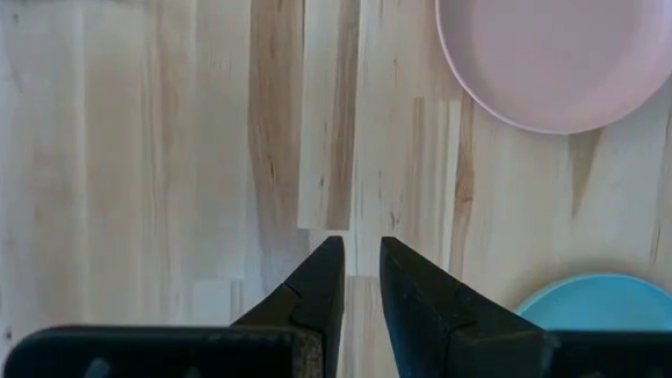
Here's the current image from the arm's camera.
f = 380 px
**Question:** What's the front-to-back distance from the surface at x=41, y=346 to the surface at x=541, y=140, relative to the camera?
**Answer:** Around 11.2in, I think.

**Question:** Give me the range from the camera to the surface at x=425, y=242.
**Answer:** 12.8in, roughly.

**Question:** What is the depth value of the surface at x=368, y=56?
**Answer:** Depth: 12.1in.

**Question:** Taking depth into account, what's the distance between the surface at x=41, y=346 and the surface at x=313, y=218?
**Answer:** 11.2in

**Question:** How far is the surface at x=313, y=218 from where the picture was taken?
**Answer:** Roughly 12.6in.

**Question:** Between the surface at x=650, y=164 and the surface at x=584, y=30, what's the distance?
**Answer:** I get 5.0in.

